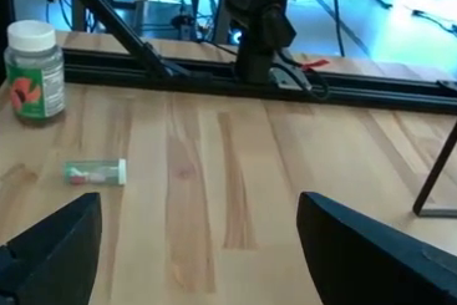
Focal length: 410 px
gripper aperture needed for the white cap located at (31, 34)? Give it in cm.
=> About 4.9 cm.
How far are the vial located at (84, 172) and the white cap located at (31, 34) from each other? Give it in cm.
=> About 16.0 cm.
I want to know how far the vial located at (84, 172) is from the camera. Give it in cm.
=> About 42.1 cm.
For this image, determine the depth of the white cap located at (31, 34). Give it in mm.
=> About 433 mm.
